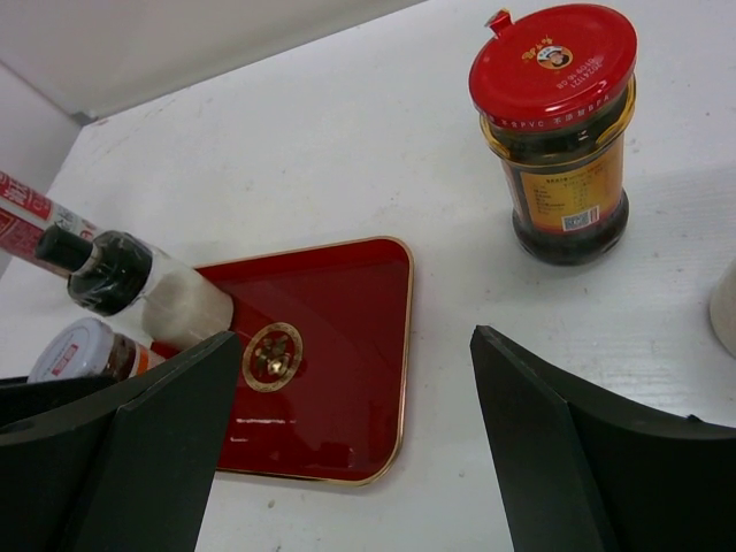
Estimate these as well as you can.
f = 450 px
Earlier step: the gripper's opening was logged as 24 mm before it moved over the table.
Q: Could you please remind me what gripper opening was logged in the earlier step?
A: 24 mm
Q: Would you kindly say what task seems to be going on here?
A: Possibly placing condiments on a tray
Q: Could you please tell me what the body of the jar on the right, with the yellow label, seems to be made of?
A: Clear glass
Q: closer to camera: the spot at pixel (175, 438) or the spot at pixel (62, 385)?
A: The spot at pixel (175, 438).
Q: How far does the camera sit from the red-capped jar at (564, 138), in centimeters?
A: ~18.7 centimetres.
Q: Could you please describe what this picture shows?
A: Two dark gripper fingers reach over a white table that holds a red tray with gold trim, a red-lidded jar with a yellow label, and several other bottles and jars on the left.
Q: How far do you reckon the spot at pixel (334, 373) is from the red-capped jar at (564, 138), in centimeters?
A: ~20.9 centimetres.
